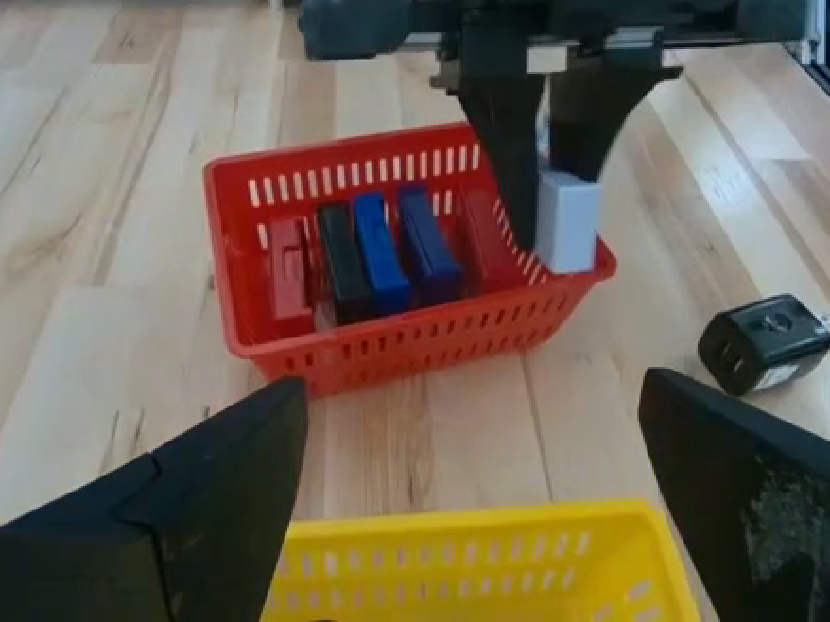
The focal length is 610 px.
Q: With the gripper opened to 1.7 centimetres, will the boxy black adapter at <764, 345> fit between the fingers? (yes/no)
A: no
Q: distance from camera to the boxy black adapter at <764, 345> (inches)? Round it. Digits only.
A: 10
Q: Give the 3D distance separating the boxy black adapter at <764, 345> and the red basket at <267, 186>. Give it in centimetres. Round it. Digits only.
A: 23
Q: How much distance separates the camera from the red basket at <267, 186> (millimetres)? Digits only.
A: 287
